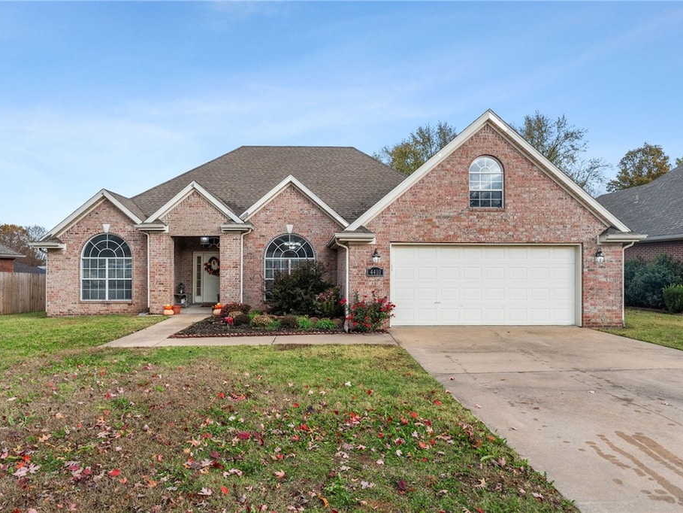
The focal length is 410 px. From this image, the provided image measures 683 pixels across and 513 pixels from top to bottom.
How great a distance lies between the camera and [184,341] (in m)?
9.82

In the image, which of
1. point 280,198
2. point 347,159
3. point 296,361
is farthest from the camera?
point 347,159

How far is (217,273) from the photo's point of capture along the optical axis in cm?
1801

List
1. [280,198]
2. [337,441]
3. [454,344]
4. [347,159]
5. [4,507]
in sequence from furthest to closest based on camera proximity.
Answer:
1. [347,159]
2. [280,198]
3. [454,344]
4. [337,441]
5. [4,507]

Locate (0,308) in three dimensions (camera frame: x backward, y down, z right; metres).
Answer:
(-16.56, 2.18, -14.28)

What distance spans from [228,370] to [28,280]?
53.5ft

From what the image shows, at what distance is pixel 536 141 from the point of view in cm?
3208

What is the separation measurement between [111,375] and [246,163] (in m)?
14.7

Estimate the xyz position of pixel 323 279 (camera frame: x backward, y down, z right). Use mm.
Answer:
(-14690, 824, -662)

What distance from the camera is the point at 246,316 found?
1216 cm

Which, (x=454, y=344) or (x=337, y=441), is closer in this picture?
(x=337, y=441)

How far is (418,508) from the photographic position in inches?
118

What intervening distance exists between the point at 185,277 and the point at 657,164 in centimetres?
3999

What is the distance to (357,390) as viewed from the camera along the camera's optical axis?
5811 millimetres

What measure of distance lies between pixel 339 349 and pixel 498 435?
4789 mm

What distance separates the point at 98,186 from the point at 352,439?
54.3 feet

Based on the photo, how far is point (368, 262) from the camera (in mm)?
11709

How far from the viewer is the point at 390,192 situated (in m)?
12.0

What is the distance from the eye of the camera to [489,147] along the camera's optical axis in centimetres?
1224

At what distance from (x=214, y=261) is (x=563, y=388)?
14883mm

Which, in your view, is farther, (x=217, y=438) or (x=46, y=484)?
(x=217, y=438)

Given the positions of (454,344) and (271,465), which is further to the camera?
(454,344)

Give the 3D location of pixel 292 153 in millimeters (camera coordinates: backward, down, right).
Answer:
(-20571, -5258, -2494)
